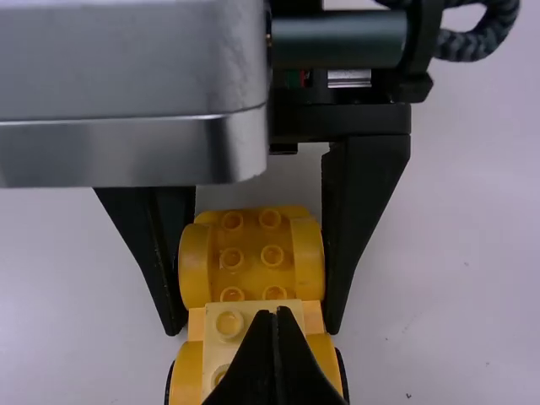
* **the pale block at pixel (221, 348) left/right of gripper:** left
